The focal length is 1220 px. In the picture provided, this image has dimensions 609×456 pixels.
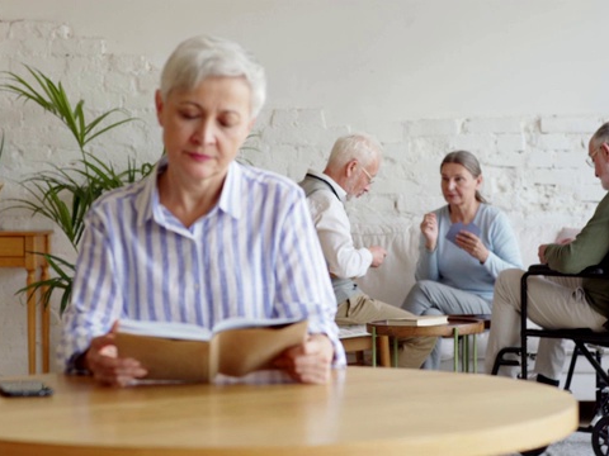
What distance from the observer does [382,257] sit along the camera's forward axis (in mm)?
4970

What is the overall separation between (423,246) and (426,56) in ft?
3.73

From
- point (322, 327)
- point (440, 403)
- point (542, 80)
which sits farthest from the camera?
point (542, 80)

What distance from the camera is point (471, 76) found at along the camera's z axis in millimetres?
6206

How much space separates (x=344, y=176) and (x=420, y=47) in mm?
1405

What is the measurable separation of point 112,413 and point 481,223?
4196 millimetres

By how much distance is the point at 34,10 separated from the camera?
621 cm

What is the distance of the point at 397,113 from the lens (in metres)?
6.21

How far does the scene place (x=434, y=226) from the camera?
5.48 metres

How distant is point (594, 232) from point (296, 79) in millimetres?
2217

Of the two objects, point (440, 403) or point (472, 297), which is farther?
point (472, 297)

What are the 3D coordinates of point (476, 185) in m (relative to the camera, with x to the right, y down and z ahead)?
(0.80, -0.20, 5.65)

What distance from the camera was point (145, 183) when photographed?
2.06m

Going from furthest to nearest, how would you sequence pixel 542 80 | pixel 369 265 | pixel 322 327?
pixel 542 80, pixel 369 265, pixel 322 327

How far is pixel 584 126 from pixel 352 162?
166cm

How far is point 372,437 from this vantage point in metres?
1.36

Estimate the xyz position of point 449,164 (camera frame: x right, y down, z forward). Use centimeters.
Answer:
(67, -29, 559)

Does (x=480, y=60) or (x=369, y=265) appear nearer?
(x=369, y=265)

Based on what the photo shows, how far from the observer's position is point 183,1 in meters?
6.25

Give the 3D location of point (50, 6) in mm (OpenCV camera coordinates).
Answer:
(-1292, -1124, 6209)

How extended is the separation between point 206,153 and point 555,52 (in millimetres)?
4530

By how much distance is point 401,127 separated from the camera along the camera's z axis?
620 centimetres
